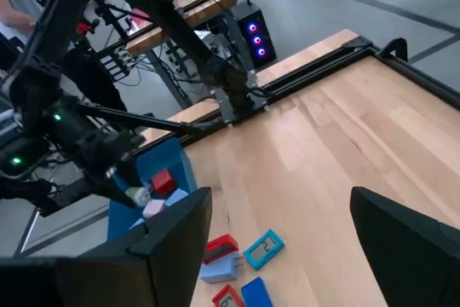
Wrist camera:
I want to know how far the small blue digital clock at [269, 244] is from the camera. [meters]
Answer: roughly 0.461 meters
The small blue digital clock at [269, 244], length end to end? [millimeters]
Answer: roughly 64 millimeters
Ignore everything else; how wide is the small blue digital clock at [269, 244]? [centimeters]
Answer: roughly 3.8 centimeters
